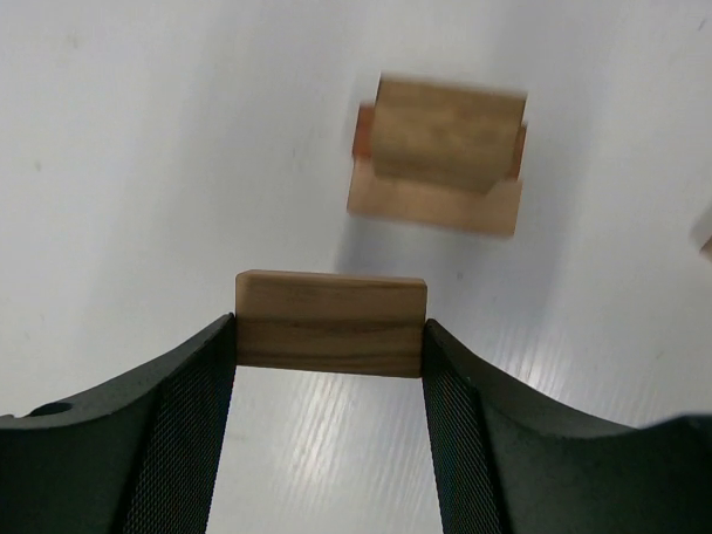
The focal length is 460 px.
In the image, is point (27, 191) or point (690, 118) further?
point (27, 191)

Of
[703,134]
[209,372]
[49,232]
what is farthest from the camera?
[49,232]

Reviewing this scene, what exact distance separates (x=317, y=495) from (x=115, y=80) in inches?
11.05

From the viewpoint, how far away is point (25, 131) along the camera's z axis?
288 millimetres

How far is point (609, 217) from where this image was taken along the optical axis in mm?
248

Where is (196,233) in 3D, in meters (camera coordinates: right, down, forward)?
(-0.096, -0.020, 0.273)

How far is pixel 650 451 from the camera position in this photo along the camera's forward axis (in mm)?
37

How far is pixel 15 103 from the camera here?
0.949ft

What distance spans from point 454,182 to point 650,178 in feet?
0.372

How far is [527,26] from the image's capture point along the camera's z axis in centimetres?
25.6

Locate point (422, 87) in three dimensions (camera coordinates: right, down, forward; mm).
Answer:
(26, -69, 178)

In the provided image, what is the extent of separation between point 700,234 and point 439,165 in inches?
6.16

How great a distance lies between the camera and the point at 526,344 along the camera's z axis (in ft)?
0.823

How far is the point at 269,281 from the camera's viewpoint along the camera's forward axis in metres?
0.143

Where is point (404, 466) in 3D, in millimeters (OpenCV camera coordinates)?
(27, 112, 256)

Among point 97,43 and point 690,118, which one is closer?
point 690,118

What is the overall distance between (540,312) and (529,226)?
0.047 m

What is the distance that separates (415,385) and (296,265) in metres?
0.096

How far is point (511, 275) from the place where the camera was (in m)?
0.253

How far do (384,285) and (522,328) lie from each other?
141 mm

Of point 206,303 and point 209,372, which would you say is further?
point 206,303

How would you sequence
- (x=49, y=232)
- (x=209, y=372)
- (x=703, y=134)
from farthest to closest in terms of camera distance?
(x=49, y=232), (x=703, y=134), (x=209, y=372)

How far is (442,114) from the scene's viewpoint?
6.86 inches
